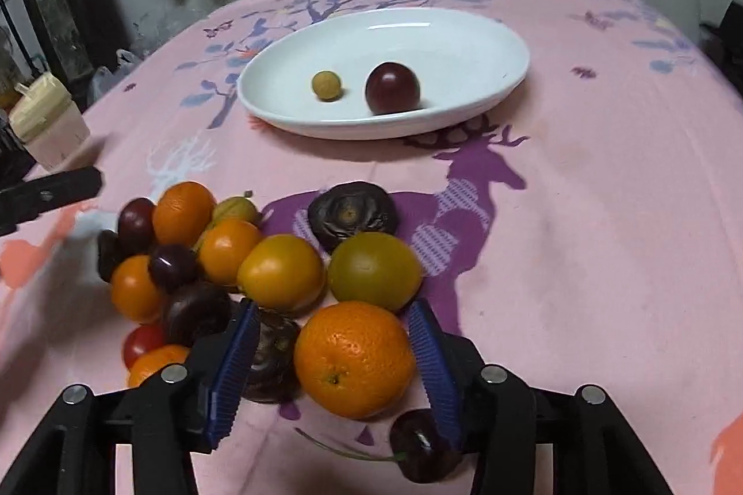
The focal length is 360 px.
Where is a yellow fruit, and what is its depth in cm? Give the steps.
Position in the image: (282, 275)
Opposite edges: (252, 251), (317, 298)
Size in the image = √((317 − 252)² + (298 − 251)²) = 80 px
True size ≈ 3.6 cm
Distance = focal length × true size / size in the image = 360 × 3.6 / 80 = 16.2 cm
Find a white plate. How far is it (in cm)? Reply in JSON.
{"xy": [468, 60], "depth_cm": 28.8}
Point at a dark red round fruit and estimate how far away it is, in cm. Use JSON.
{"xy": [391, 88], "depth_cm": 22.1}
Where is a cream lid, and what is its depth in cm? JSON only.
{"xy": [46, 99], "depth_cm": 26.7}
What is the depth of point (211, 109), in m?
0.340
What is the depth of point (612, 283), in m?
0.131
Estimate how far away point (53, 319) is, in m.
0.199
